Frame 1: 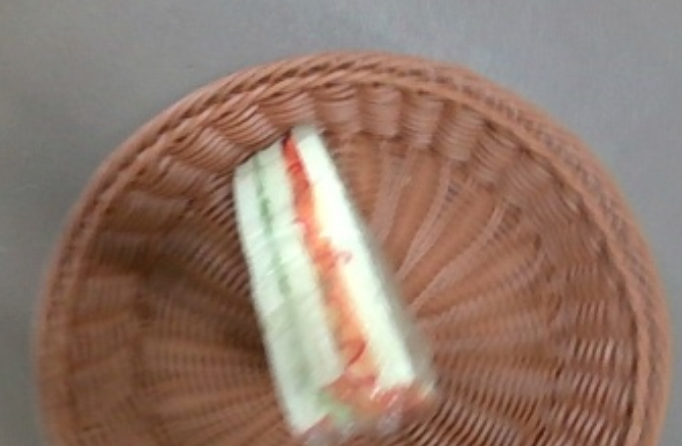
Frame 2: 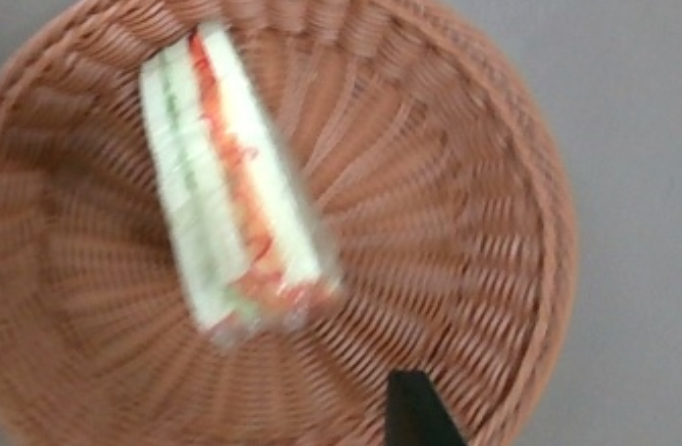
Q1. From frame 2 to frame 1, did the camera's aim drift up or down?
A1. up

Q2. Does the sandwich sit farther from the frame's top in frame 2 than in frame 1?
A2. no

